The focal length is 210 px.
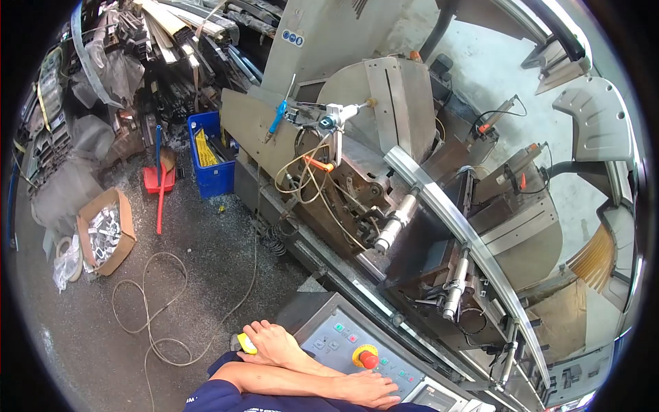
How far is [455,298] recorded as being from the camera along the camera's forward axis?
1.639ft

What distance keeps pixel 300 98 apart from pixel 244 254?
1112 mm

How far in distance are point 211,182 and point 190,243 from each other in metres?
0.479

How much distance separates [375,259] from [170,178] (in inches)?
67.51

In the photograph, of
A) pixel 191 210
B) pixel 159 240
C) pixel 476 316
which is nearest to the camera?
pixel 476 316

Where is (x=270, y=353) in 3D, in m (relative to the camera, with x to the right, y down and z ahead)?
(-0.119, 0.293, 0.349)

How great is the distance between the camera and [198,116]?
1438 millimetres

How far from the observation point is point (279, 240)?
3.782 ft

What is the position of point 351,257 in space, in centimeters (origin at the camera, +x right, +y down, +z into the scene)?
(11.5, 23.2, 101.0)

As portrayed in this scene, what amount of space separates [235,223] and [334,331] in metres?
1.316

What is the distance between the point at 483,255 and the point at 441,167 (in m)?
0.402

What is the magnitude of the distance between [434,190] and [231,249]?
1348mm

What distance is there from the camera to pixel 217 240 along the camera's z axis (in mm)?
1385

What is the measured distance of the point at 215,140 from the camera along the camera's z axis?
1610 millimetres

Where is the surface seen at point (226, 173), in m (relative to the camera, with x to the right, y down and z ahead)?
(-0.735, -0.270, 1.390)

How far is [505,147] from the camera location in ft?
5.987

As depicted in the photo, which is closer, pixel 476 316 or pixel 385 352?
pixel 385 352

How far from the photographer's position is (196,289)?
1.146m

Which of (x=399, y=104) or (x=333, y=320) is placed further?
(x=399, y=104)

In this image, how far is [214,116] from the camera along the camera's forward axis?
5.117ft

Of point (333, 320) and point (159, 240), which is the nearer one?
point (333, 320)

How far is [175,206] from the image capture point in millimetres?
1352

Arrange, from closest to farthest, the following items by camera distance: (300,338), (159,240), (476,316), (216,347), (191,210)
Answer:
(300,338), (476,316), (216,347), (159,240), (191,210)
